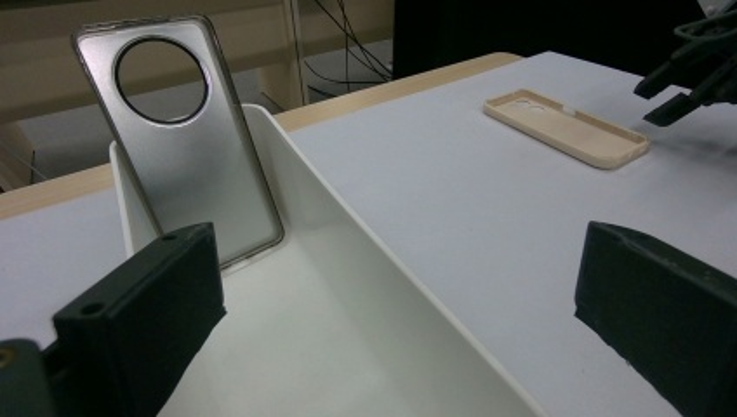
Tell me if the silver case at <186, 148> is farther away than the tray at <364, 287>.

yes

Tell me if the point at <544, 398> is farther away than the point at <242, 96>.

no

Tell me if the point at <355, 119> is farther away than the point at <367, 63>.

no

Tell me if the point at <63, 146> is farther away than the point at <364, 367>.

yes

How far from the camera would you say the point at <722, 146> is? (Unit: m) Digits only.

0.393

What's the straight distance from the point at <63, 146> over to the tray at <364, 287>? (Unit: m) Digits only.

2.214

How far does the point at <242, 96> sit from the point at <355, 119>? (Unit: m) Digits only.

1.947

